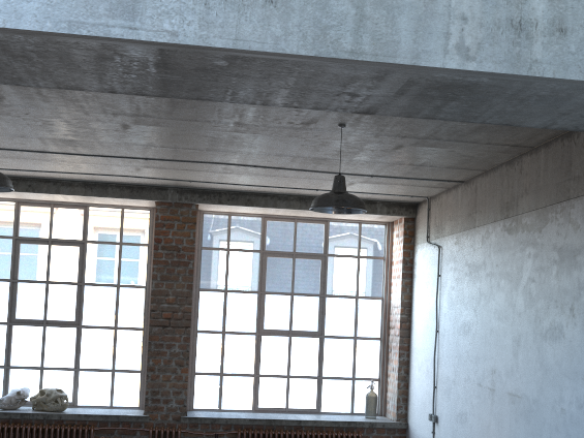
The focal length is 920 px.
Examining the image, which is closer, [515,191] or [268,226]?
[515,191]

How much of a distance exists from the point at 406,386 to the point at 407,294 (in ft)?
4.22

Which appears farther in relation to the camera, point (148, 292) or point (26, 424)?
point (148, 292)

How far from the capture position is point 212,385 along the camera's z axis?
1312 cm

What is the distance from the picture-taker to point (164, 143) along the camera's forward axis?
30.5 feet

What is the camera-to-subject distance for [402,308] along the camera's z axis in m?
12.8

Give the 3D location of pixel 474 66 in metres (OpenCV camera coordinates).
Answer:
(0.89, -0.74, 4.45)

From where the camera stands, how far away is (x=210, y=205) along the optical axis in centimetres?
1260

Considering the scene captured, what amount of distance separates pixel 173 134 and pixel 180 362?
444 centimetres

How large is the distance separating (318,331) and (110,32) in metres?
9.52

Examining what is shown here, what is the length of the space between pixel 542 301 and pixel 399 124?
2043 millimetres

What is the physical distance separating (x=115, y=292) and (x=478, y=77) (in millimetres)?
9358

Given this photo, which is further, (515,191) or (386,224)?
(386,224)

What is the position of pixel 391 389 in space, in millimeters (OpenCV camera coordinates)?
(1426, 2458, 13022)

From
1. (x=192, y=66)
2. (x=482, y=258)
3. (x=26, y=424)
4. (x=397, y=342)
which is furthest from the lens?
(x=397, y=342)

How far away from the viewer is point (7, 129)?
29.7 feet

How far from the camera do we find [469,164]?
9.62 m

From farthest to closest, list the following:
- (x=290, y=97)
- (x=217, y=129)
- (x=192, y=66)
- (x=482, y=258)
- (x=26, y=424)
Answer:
1. (x=26, y=424)
2. (x=482, y=258)
3. (x=217, y=129)
4. (x=290, y=97)
5. (x=192, y=66)

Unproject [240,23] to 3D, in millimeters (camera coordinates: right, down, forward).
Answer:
(-238, -909, 4329)

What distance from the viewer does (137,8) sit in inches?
168

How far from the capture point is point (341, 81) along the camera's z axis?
4772mm

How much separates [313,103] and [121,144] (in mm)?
4587

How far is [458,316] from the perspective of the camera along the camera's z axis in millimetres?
10560
